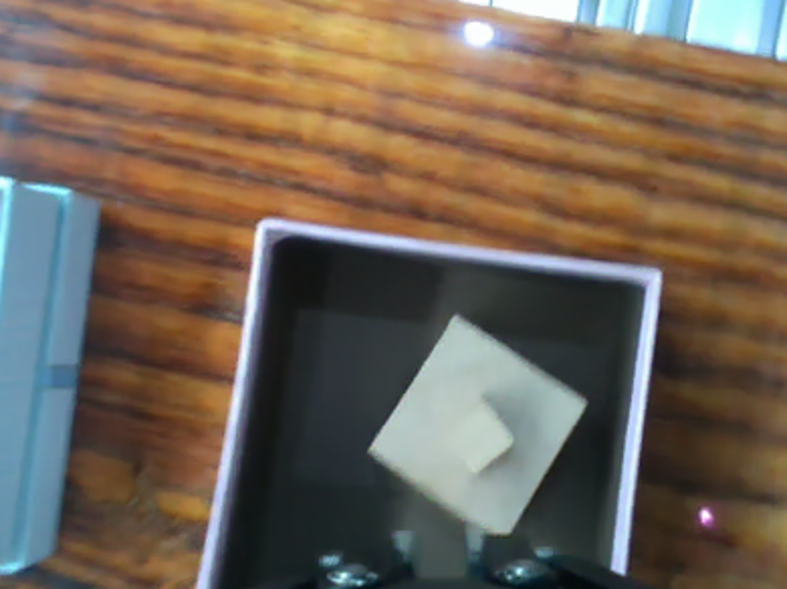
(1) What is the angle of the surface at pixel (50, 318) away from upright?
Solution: 3 degrees
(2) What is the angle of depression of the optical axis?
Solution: 84 degrees
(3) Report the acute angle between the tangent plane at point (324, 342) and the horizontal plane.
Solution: 2 degrees
